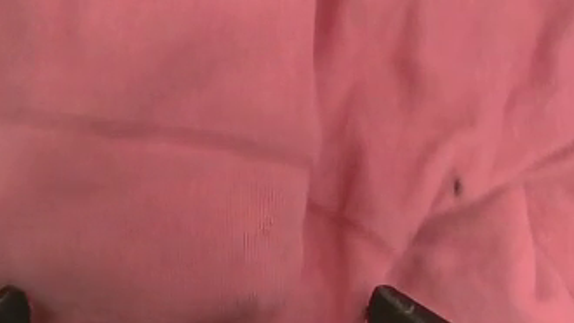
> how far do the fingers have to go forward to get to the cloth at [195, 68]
~0.021 meters
